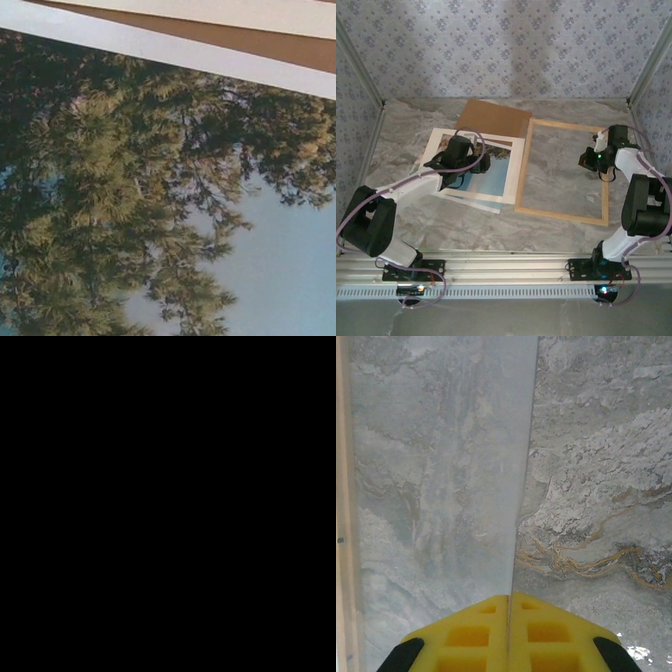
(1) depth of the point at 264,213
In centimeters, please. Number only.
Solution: 21
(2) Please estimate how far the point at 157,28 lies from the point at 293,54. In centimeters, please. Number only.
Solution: 7
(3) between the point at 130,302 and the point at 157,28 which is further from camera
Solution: point at 157,28
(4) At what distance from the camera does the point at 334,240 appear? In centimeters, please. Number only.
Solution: 21
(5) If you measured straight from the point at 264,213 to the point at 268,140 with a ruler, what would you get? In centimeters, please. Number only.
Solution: 4
